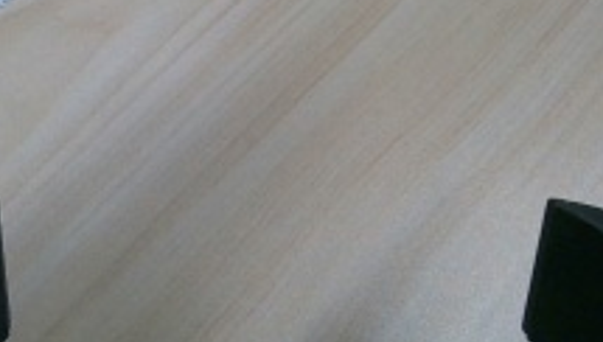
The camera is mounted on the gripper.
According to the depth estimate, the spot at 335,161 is 0.154 metres from the camera.
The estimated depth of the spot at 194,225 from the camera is 0.138 metres.
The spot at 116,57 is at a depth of 0.152 metres.
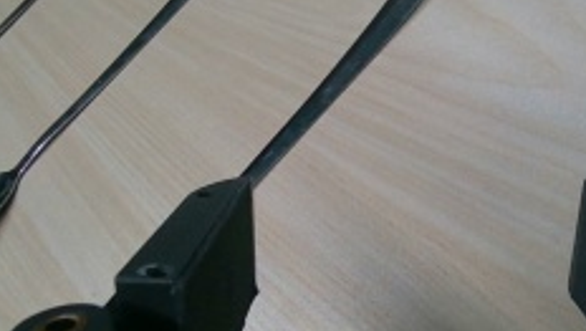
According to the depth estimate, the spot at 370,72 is 0.166 metres from the camera.
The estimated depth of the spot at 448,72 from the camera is 0.153 metres.
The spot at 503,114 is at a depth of 0.139 metres.
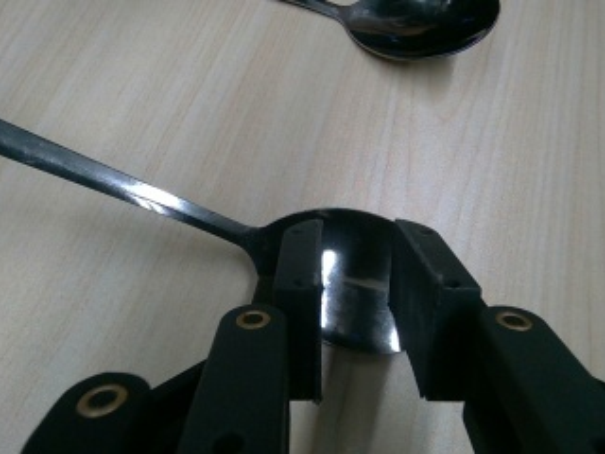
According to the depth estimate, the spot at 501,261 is 0.121 metres from the camera.
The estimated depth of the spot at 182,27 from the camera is 0.141 metres.
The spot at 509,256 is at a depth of 0.122 metres.
